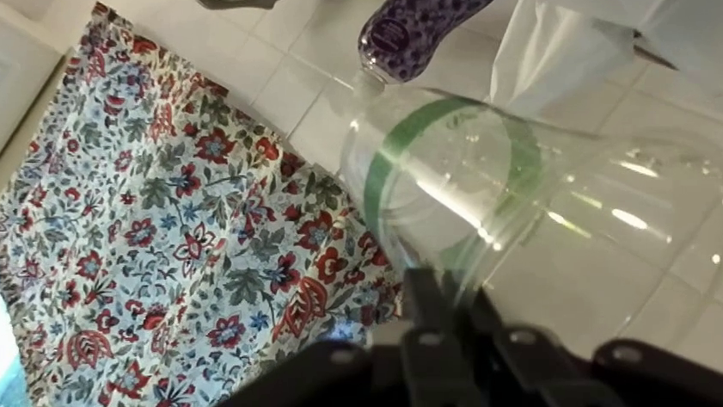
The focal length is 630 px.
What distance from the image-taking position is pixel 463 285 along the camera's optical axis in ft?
0.491

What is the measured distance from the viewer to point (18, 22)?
1.431 m

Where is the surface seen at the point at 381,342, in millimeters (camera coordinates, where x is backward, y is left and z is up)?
(-132, -4, -29)

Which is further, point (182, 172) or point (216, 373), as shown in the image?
point (182, 172)

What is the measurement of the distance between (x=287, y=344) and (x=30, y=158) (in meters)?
0.843

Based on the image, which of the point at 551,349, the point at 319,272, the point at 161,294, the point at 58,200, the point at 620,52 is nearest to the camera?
the point at 551,349

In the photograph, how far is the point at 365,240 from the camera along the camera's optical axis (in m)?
0.504

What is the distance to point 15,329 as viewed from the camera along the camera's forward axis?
35.03 inches

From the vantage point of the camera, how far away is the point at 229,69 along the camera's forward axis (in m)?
1.018

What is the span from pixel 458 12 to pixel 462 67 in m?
0.084

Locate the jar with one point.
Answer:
(521, 188)

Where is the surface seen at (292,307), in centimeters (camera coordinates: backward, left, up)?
(-51.3, 5.7, -8.6)

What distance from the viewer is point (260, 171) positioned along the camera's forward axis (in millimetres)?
619

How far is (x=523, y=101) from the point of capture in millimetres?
400

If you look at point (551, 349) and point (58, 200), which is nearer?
point (551, 349)

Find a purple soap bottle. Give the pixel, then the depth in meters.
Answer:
[427,1], 0.578 meters

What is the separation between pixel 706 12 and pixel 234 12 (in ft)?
3.159

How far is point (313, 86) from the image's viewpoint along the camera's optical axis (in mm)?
849

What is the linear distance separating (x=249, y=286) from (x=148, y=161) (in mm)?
322
